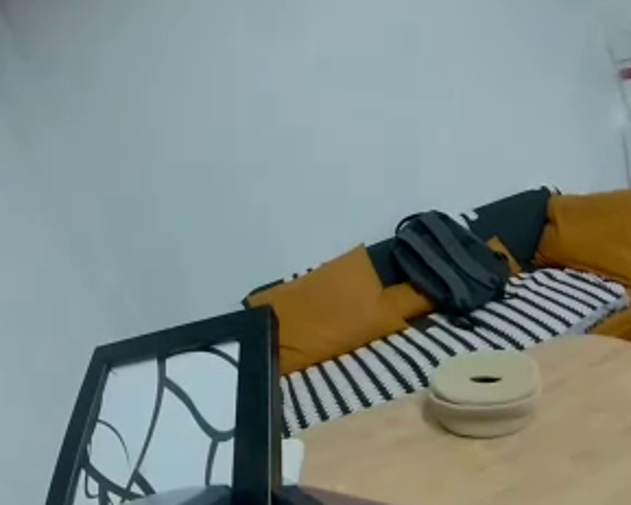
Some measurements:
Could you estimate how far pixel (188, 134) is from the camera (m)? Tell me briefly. About 1.35 m from the camera.
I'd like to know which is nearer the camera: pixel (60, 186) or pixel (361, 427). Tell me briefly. Pixel (361, 427), by the look of it.
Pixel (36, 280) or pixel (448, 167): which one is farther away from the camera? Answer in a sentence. Pixel (448, 167) is farther.
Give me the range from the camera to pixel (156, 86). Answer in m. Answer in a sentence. The depth is 1.30 m.
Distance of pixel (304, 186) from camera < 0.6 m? No
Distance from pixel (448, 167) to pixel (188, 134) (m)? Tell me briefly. About 1.12 m.
